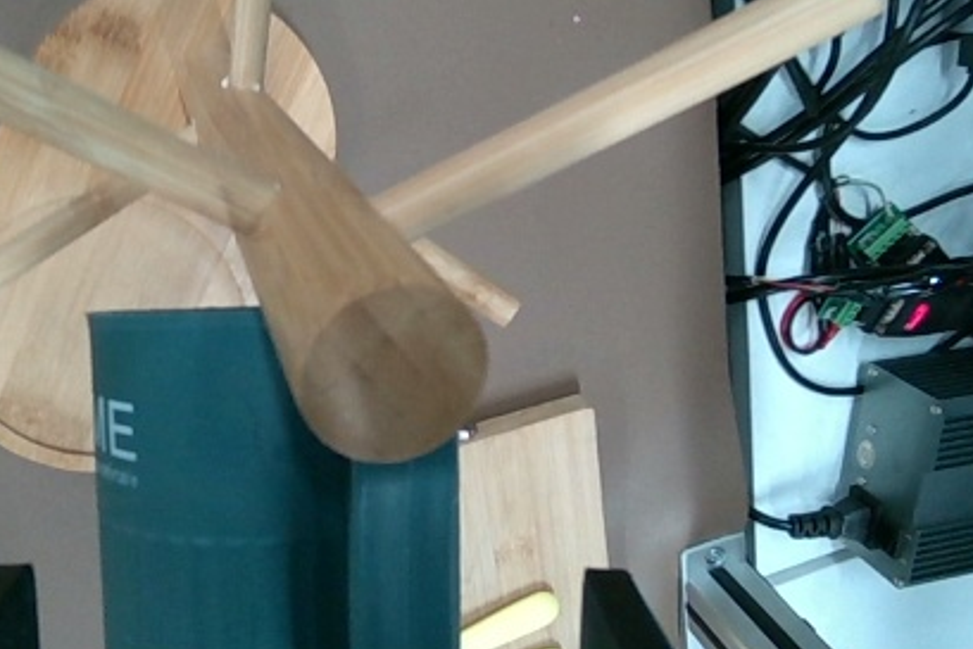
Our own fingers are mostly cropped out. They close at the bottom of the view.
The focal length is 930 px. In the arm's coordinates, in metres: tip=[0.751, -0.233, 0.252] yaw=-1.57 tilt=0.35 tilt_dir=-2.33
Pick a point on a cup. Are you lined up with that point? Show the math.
Cup: at (277, 571)
Going straight down, the gripper lands at: (308, 622)
Offset right in the image ≈ -0.005 m
Offset up in the image ≈ 0.015 m
Image right, in the arm's axes = (cos(yaw), sin(yaw)) = (cos(-1.57), sin(-1.57)) = (0.001, -1.000)
Image up, in the arm's axes = (-sin(yaw), cos(yaw)) = (1.000, 0.001)
Move = offset right × image right + offset up × image up = -0.005 × (0.001, -1.000) + 0.015 × (1.000, 0.001) = (0.015, 0.005) m
New position = tip + move = (0.751, -0.233) + (0.015, 0.005) = (0.766, -0.228) m
Length of the move = √(0.015² + 0.005²) = 0.016 m
Lined up (within 0.02 m)? 0.016 < 0.02, so yes
